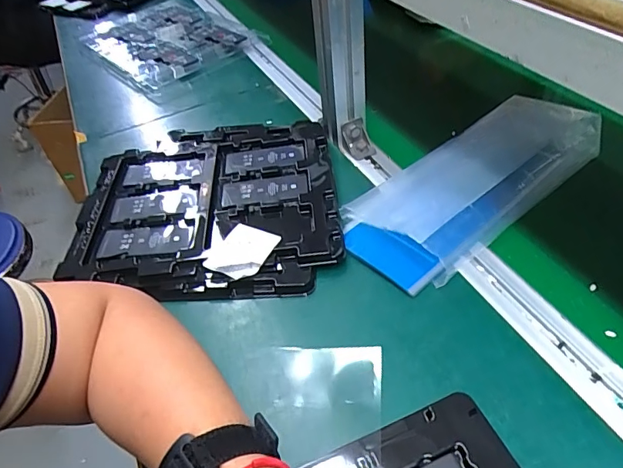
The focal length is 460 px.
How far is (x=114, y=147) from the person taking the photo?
61.3 cm

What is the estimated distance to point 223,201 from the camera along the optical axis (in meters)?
0.500

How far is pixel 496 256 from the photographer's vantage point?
0.419 m

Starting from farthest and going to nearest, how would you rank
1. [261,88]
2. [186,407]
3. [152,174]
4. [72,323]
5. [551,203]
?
[261,88] > [152,174] > [551,203] > [72,323] > [186,407]

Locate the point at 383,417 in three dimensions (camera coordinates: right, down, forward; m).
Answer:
(0.051, 0.129, 0.326)

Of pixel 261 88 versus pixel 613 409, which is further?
pixel 261 88

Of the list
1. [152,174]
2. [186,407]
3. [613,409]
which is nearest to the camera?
[186,407]

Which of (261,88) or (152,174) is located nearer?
(152,174)

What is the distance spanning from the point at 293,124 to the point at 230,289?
0.847 ft

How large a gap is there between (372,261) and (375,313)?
55 millimetres

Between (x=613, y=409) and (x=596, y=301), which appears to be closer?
(x=613, y=409)

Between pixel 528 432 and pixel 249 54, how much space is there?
676 millimetres

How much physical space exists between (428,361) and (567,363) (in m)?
0.104

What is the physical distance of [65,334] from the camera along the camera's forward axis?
0.949 feet

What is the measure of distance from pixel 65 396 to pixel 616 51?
383mm

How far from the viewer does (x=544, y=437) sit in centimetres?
30.8

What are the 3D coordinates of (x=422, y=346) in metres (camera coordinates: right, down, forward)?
(0.088, 0.089, 0.365)

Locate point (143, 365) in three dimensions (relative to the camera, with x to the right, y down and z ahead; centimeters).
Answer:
(-10.5, 8.2, 28.9)

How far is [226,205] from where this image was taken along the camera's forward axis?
1.628 ft

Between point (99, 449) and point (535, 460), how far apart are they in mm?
1035

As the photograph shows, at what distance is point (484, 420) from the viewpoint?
31.6 centimetres

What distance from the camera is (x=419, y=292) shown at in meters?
0.401

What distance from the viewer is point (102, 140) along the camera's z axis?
2.068ft
